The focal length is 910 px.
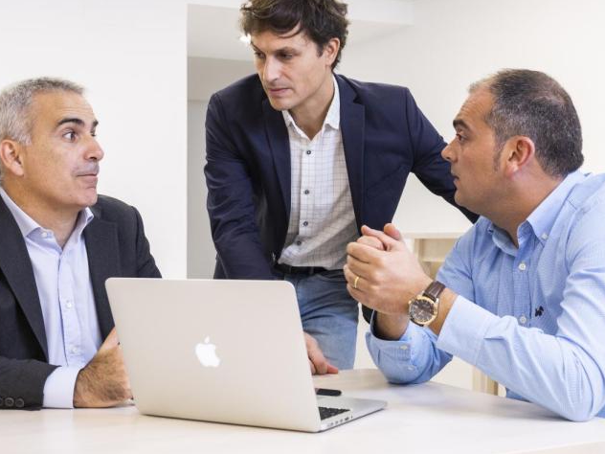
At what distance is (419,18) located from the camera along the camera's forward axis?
6.24 metres

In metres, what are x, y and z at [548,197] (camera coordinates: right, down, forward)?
(0.48, -0.06, 1.74)

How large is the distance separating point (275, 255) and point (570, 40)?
3026 mm

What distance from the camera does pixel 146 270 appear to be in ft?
7.41

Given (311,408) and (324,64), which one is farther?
(324,64)

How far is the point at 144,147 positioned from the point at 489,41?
7.25 feet

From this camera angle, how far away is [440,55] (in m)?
5.99

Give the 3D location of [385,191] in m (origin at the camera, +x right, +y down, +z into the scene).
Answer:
(0.23, -0.10, 2.52)

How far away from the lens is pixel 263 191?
8.44ft

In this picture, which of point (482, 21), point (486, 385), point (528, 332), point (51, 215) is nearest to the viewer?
point (528, 332)

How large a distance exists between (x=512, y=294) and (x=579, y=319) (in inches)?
13.1

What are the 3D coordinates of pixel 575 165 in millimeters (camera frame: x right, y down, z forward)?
(546, -123, 1804)

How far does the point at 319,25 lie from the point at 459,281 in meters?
0.83

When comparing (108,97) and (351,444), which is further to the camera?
(108,97)

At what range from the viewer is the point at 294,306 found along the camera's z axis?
1.27m

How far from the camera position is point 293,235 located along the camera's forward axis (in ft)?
8.41

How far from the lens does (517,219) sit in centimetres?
181

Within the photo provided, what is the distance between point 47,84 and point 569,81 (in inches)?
137

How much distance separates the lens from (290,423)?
132cm

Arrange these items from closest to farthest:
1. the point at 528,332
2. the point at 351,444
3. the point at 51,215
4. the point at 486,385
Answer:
the point at 351,444 < the point at 528,332 < the point at 51,215 < the point at 486,385

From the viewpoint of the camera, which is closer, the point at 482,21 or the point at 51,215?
the point at 51,215

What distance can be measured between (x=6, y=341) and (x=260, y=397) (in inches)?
30.1

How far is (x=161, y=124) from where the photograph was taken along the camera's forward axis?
5.60m
